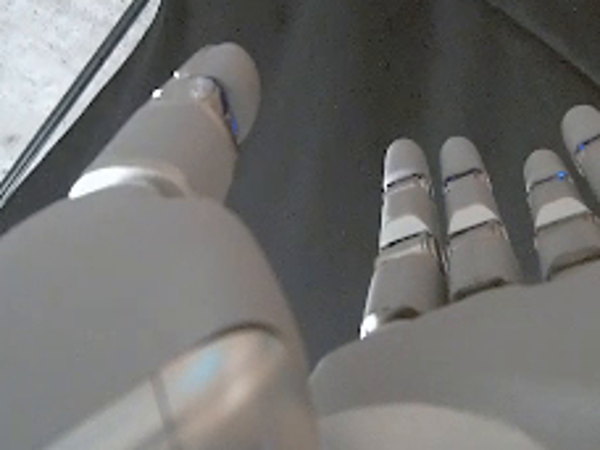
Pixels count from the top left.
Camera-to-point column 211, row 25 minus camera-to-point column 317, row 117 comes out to 13.9 centimetres.
